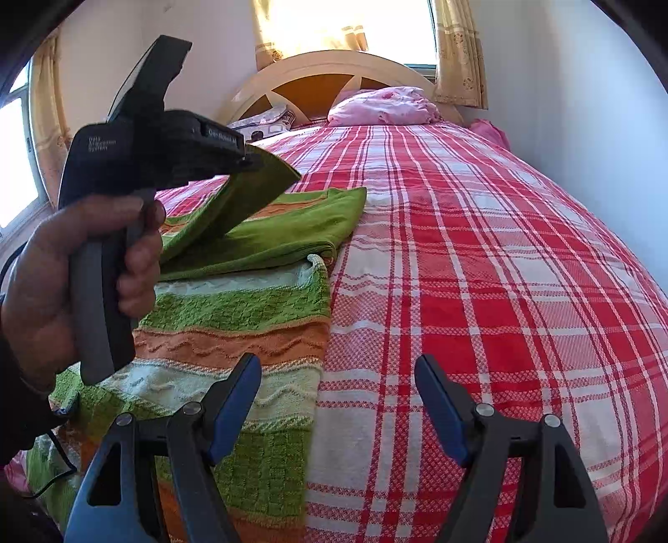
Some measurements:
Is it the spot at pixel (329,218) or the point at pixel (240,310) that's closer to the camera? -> the point at pixel (240,310)
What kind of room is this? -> A bedroom.
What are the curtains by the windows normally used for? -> They are used to block light and give privacy.
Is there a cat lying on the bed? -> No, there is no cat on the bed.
